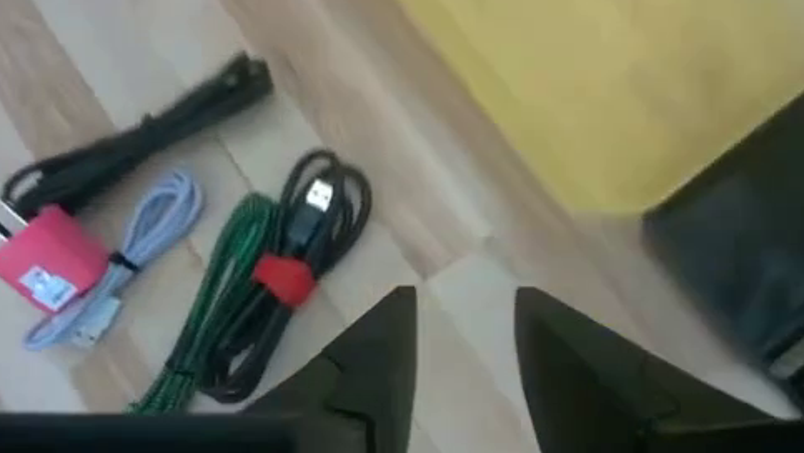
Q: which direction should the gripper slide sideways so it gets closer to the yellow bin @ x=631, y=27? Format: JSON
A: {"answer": "right"}
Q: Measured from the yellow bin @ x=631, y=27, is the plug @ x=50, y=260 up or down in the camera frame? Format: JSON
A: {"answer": "down"}
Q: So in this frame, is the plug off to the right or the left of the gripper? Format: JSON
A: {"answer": "left"}
